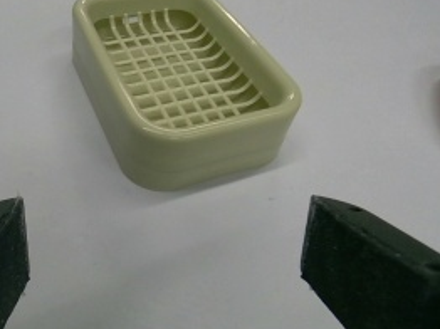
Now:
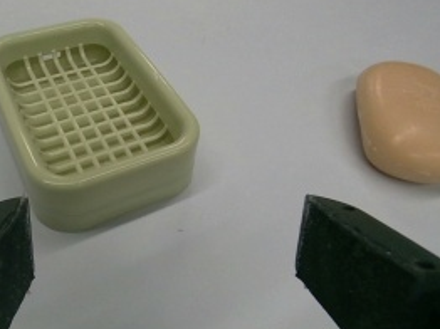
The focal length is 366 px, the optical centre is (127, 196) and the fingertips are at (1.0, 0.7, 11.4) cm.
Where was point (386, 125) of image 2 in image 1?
out of view
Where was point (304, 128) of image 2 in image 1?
[393, 112]
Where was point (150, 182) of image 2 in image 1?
[246, 145]
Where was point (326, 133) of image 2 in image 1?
[416, 118]
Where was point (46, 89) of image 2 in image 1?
[132, 50]
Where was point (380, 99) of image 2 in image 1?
out of view
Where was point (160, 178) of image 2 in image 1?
[253, 144]
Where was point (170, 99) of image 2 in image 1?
[267, 65]
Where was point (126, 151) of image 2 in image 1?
[219, 115]
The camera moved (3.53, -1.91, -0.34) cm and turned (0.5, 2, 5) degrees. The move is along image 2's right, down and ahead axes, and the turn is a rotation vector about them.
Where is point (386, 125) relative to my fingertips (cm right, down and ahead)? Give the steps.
Same point in image 1: out of view, so can't triangulate
Depth by eye ≈ 19.6 cm
Right of the camera ≈ 14.0 cm
Down from the camera ≈ -3.9 cm
Offset = (right, down, depth) - fingertips = (14.0, -3.9, 19.6) - (1.0, 0.7, 11.4) = (13.0, -4.6, 8.2) cm
Would closing now pinch that exact spot? no
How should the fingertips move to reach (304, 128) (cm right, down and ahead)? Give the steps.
Same point in image 1: (393, 112)
Lens distortion: small
With the camera's turn undone = (393, 112) rotated by (-0.5, -2, -5) degrees = (366, 96)
Shift in x = 366 - 304 = 62 px
Pixels from centre = 366 - 127 = 239 px
Depth = (focal length × move right - pixels from centre × move ahead) / shift = (366 × 3.53 - 239 × (-0.34)) / 62 = (1291.98 - (-81.26)) / 62 = 1373.24 / 62 = 22.1 cm
Right of the camera = (x - centre x) × depth / focal length = (304 - 127) × 22.1 / 366 = 10.7 cm
Down from the camera = (y - centre y) × depth / focal length = (128 - 196) × 22.1 / 366 = -4.1 cm
Offset = (right, down, depth) - fingertips = (10.7, -4.1, 22.1) - (1.0, 0.7, 11.4) = (9.7, -4.8, 10.7) cm
Would closing now pinch that exact spot? no
